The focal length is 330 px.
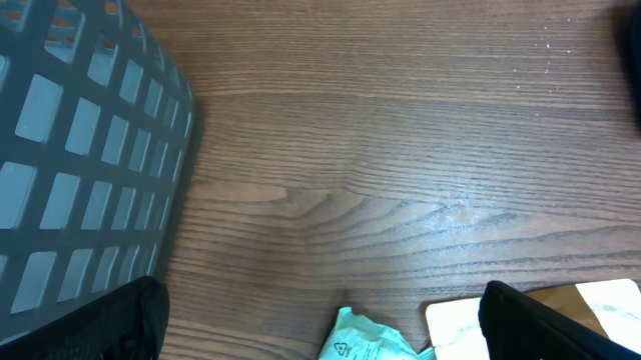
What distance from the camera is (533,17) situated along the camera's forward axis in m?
0.282

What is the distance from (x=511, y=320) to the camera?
80 mm

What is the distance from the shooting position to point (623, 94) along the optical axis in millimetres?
261

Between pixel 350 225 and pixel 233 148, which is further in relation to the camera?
pixel 233 148

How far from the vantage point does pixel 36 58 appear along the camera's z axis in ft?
0.416

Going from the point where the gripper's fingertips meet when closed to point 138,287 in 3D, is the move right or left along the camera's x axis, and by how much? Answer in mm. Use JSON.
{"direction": "left", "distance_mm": 47}

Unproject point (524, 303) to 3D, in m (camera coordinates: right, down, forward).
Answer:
(0.048, 0.029, 0.077)

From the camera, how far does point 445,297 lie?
0.252m

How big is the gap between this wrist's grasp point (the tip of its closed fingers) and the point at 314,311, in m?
0.182

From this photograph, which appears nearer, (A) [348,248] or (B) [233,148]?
(A) [348,248]

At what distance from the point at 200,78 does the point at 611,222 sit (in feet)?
1.208

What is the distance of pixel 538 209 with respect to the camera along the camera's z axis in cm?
25.4

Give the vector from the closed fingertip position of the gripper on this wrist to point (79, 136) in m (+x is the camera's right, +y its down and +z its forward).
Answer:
(-0.112, -0.054, 0.056)

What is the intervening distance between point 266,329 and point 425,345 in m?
0.125

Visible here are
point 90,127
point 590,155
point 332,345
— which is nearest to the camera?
point 90,127

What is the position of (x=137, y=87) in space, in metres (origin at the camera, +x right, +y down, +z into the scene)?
(-0.105, -0.053, 0.185)

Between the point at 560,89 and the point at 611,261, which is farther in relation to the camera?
the point at 560,89

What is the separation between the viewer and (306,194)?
0.917 ft

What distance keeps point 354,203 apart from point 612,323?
0.644ft

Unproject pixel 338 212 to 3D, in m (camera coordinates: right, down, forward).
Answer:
(0.014, 0.027, 0.274)

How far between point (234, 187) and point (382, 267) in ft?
0.470

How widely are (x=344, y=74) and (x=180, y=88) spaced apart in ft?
0.458

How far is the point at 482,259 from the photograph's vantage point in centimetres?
25.3

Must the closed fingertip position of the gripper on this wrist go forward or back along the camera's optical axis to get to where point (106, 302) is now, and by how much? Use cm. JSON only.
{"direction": "back", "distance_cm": 2.1}

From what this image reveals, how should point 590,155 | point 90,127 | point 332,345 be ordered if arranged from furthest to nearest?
point 590,155 > point 332,345 > point 90,127

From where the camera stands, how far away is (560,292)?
236 millimetres

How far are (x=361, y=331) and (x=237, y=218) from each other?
0.136m
